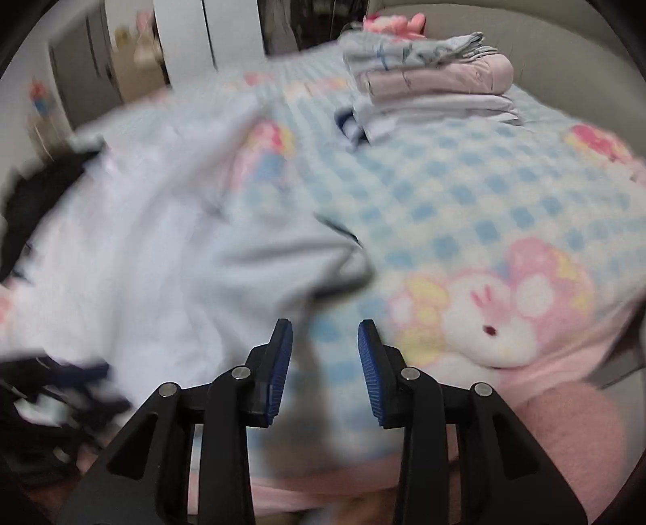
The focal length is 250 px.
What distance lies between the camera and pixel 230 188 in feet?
0.739

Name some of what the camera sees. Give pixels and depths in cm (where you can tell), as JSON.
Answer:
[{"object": "blue checked sheet", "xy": [485, 209], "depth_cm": 12.7}, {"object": "dark garment", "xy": [36, 194]}]

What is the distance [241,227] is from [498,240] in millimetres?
149

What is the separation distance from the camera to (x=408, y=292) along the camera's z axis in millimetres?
129

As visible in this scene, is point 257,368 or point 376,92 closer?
point 257,368

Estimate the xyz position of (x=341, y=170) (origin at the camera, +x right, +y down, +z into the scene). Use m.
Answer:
(0.020, -0.089, 0.228)

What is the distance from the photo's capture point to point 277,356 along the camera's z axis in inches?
3.44

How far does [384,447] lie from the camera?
9.2 cm

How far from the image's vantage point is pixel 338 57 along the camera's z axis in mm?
542

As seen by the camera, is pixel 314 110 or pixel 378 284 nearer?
pixel 378 284

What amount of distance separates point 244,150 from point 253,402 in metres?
0.289

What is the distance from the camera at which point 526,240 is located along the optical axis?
110 mm

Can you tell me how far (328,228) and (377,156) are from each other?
0.124 meters

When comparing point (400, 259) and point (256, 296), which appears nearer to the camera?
point (256, 296)

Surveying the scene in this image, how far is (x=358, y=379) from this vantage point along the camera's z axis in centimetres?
11.1

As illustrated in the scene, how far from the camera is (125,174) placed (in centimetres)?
33.3

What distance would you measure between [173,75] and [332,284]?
2203 millimetres

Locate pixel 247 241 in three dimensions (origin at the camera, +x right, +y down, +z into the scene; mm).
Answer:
(-38, -11, 124)
